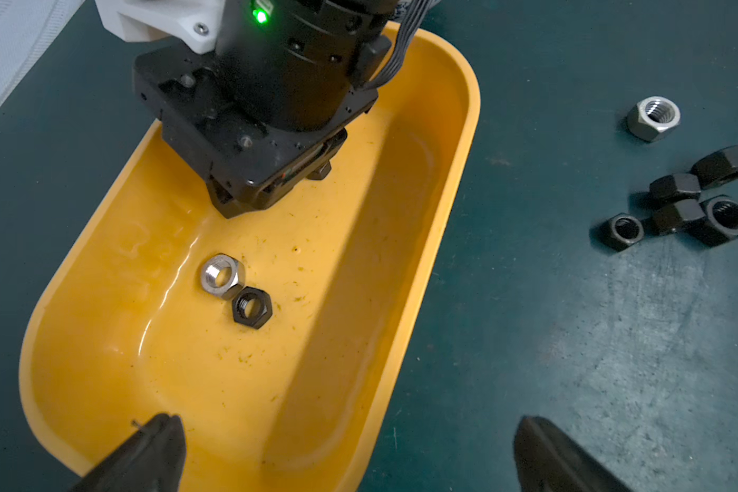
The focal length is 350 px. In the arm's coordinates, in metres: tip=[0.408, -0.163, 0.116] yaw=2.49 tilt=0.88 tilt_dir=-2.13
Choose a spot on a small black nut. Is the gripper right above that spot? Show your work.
Small black nut: pixel (729, 221)
Where the gripper would land: (363, 425)
Offset right in the image ≈ 0.204 m
Offset up in the image ≈ 0.092 m
Image right, in the arm's axes = (cos(yaw), sin(yaw)) = (cos(2.49), sin(2.49)) = (-0.795, 0.606)
Image up, in the arm's axes = (-sin(yaw), cos(yaw)) = (-0.606, -0.795)
Move = offset right · image right + offset up · image up = 0.204 · (-0.795, 0.606) + 0.092 · (-0.606, -0.795) = (-0.218, 0.050) m
Goal = tip + move = (0.408, -0.163) + (-0.218, 0.050) = (0.190, -0.113) m
Length of the move = √((-0.218)² + 0.050²) = 0.224 m
Lined up (within 0.02 m)? 0.224 ≥ 0.02, so no
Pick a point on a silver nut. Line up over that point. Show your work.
Silver nut: pixel (655, 115)
Where the gripper would land: (363, 425)
Offset right in the image ≈ 0.190 m
Offset up in the image ≈ 0.165 m
Image right, in the arm's axes = (cos(yaw), sin(yaw)) = (cos(2.49), sin(2.49)) = (-0.795, 0.606)
Image up, in the arm's axes = (-sin(yaw), cos(yaw)) = (-0.606, -0.795)
Move = offset right · image right + offset up · image up = 0.190 · (-0.795, 0.606) + 0.165 · (-0.606, -0.795) = (-0.251, -0.016) m
Goal = tip + move = (0.408, -0.163) + (-0.251, -0.016) = (0.157, -0.179) m
Length of the move = √((-0.251)² + (-0.016)²) = 0.252 m
Lined up before the move (within 0.02 m)? 0.252 ≥ 0.02, so no
